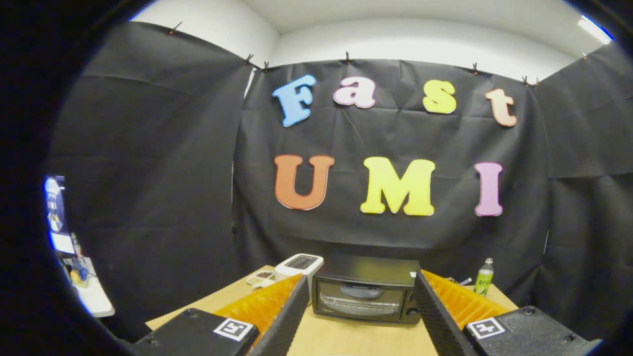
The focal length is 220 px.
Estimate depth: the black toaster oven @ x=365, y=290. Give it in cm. 49.5cm
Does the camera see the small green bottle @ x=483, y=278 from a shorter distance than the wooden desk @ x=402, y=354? Nope
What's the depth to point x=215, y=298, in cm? 63.3cm
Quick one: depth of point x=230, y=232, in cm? 113.1cm
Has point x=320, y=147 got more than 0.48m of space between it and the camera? Yep
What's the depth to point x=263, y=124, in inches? 49.4in
